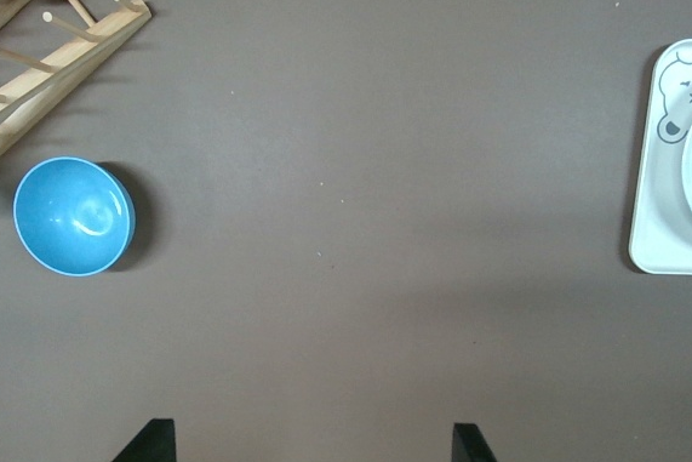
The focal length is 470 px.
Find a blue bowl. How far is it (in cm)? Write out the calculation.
Pixel: (75, 218)
Edges: (38, 261), (106, 171)
Size in the image = sqrt((106 - 38)**2 + (261 - 171)**2) = 113 px
True size ~ 13.4 cm
Depth = focal length * true size / size in the image = 470 * 13.4 / 113 = 55.7 cm
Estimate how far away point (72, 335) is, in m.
0.609
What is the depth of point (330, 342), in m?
0.602
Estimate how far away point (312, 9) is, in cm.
53.3
